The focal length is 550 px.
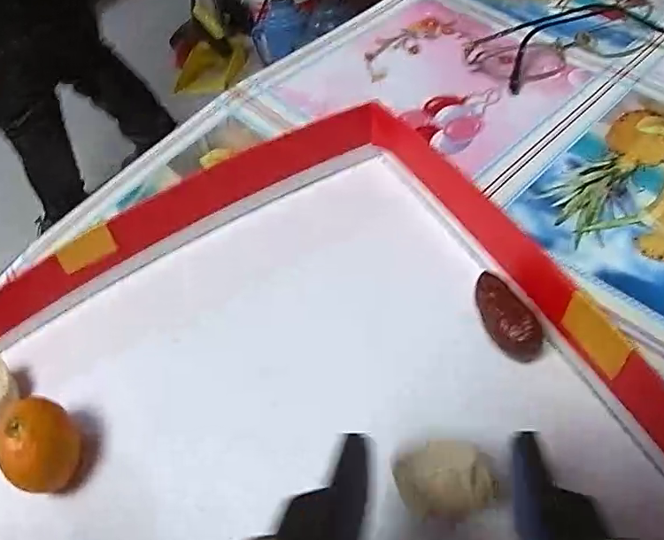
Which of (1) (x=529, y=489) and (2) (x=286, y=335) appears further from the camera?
(2) (x=286, y=335)

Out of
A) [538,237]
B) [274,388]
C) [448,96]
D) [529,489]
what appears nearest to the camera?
[529,489]

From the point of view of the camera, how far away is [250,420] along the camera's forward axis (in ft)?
0.543

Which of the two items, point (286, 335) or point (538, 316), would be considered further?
point (286, 335)

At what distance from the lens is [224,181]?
21.4cm

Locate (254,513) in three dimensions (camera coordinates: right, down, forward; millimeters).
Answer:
(-25, 69, 146)

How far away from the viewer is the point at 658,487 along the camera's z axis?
4.84 inches

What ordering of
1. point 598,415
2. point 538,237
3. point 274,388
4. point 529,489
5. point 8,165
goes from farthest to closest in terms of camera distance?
point 8,165, point 538,237, point 274,388, point 598,415, point 529,489

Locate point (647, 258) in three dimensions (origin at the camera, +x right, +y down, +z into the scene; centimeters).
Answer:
(11.4, -0.6, 17.5)

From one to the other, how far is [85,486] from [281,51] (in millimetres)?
1491

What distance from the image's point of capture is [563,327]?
15.2cm

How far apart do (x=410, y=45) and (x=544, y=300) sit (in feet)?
0.625

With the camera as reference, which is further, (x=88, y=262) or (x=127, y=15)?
(x=127, y=15)

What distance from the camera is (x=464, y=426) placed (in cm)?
15.0

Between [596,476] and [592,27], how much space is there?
269mm

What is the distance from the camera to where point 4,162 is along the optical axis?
6.730ft

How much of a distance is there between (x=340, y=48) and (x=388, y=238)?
5.83 inches

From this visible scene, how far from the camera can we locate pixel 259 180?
0.722 ft

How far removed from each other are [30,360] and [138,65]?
236.0 cm

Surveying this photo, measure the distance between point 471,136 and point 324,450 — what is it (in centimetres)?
15.5

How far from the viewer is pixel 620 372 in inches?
5.21

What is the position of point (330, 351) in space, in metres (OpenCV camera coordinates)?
(-0.001, 0.026, 0.176)

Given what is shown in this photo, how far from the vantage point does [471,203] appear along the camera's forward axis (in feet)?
0.591
